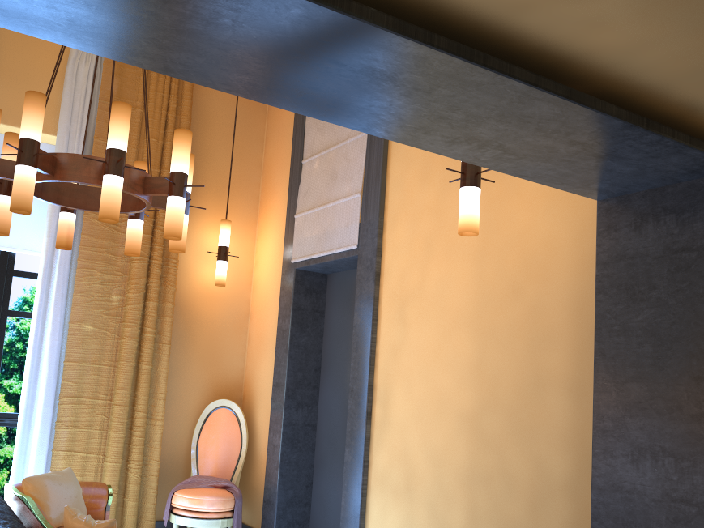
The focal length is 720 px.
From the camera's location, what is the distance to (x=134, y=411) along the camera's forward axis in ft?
17.1

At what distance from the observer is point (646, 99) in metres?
2.14

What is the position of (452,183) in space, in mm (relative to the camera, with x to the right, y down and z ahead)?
(557, -447, 4023)

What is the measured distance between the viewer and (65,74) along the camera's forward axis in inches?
210

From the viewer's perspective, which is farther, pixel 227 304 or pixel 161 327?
pixel 227 304

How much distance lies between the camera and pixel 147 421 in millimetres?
5304

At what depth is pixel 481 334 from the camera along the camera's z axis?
12.0 ft

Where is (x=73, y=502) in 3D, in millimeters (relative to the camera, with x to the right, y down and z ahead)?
(-1620, 1387, 4091)

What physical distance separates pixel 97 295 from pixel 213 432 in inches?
54.1

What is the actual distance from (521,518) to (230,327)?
3.26 meters

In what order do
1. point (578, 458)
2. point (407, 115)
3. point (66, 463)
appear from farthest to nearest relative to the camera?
point (66, 463)
point (578, 458)
point (407, 115)

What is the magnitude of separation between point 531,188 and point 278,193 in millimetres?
2809

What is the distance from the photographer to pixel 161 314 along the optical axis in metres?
5.44

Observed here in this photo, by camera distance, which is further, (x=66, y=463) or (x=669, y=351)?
(x=66, y=463)

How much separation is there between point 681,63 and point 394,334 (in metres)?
2.61

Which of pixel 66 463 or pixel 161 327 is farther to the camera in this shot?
pixel 161 327

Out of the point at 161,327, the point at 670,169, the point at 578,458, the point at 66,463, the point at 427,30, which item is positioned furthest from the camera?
the point at 161,327

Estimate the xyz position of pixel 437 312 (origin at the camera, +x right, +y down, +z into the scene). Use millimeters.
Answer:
(468, 271, 3963)

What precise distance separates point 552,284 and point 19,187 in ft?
7.82

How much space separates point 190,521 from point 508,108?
394 cm

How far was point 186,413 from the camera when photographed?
5620mm

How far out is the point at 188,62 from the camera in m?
1.87

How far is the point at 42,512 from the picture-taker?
344 centimetres
